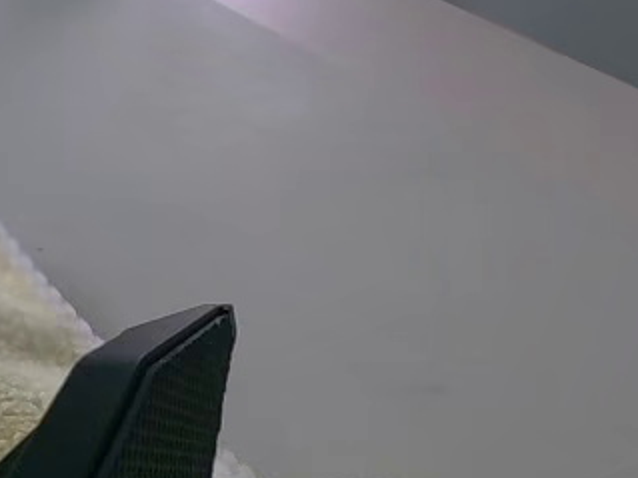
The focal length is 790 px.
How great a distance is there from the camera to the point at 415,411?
25.0 cm

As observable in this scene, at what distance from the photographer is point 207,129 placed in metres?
0.40

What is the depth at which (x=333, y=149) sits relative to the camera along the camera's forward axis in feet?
1.31

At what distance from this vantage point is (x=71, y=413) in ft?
0.23

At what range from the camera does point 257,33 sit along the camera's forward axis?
0.53 metres

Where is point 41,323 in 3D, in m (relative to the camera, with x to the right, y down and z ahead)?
(-0.080, 0.024, 0.238)

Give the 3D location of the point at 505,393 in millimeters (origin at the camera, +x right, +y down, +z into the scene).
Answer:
(63, 52, 263)

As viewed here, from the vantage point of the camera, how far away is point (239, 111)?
42.7cm

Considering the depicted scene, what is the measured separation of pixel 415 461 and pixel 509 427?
0.04 meters

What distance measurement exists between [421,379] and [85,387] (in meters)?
0.20

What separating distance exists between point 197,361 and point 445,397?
0.18 meters

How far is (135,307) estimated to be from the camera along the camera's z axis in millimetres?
269

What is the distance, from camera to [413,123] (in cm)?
43.8

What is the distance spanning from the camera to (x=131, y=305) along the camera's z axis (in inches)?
10.60

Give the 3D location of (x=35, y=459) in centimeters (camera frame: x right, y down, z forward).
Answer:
(-2.3, 1.8, 6.7)
